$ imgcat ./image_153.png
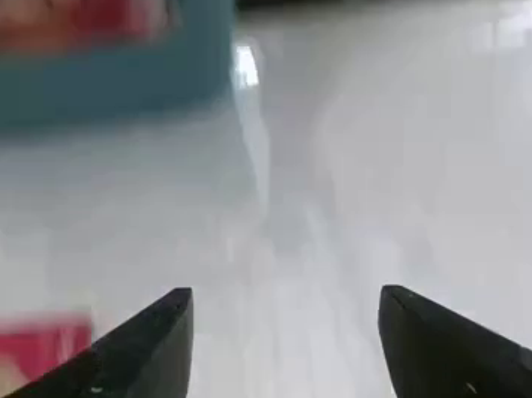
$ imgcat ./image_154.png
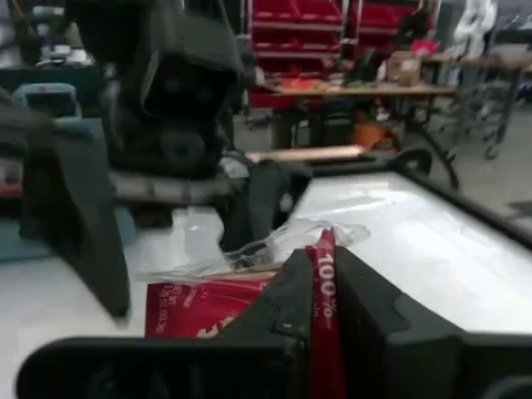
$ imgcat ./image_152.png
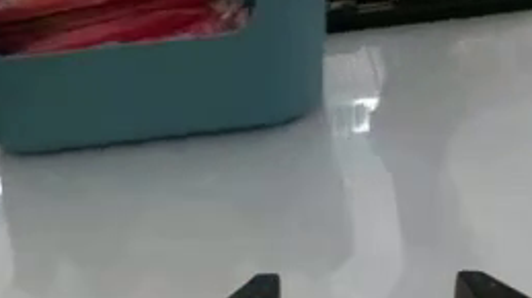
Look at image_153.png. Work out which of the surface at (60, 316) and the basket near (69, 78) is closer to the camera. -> the surface at (60, 316)
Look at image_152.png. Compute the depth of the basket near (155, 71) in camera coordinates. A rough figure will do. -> 0.41 m
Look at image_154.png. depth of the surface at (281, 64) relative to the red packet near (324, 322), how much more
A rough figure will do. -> 3.68 m
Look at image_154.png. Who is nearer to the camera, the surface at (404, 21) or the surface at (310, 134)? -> the surface at (310, 134)
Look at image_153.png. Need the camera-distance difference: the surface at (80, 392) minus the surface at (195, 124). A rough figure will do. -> -0.32 m
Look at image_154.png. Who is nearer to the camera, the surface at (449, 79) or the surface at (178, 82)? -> the surface at (178, 82)
